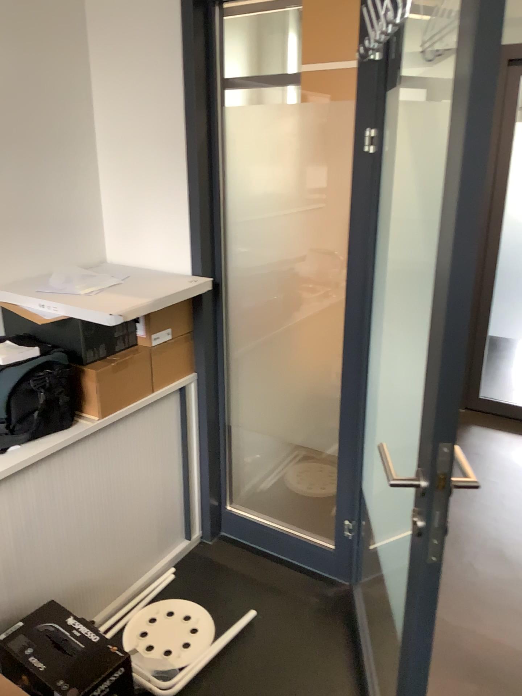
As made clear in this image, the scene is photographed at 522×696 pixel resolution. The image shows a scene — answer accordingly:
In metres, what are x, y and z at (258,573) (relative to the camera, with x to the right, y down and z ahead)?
(-0.01, 0.93, 2.27)

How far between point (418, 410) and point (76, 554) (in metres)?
1.37

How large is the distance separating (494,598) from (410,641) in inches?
47.1

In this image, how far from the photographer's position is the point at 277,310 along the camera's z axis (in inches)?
84.3

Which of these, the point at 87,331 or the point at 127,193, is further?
the point at 127,193

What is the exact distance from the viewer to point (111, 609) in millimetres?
2033

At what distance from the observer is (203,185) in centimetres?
203

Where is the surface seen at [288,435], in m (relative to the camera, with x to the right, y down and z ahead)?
(0.11, 0.37, 2.26)

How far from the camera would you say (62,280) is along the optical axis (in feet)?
6.74

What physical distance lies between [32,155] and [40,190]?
121 mm

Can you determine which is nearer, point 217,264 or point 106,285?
point 106,285

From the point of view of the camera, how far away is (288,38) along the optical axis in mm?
3039

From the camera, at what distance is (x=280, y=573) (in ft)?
7.45

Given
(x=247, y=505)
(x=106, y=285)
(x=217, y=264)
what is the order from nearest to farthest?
(x=106, y=285)
(x=217, y=264)
(x=247, y=505)

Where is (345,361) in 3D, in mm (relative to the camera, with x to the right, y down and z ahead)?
(297, 74, 1987)

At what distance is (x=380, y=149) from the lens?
1704mm

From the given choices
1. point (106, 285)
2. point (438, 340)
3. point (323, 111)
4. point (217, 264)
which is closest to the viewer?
point (438, 340)

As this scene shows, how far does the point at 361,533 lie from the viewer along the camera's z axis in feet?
6.79

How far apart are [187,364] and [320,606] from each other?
3.37ft

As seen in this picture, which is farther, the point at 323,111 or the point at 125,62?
the point at 125,62

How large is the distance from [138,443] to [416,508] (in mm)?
1236

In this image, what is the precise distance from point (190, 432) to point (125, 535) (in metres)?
0.45

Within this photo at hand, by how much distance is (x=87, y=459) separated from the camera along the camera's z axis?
1855 millimetres
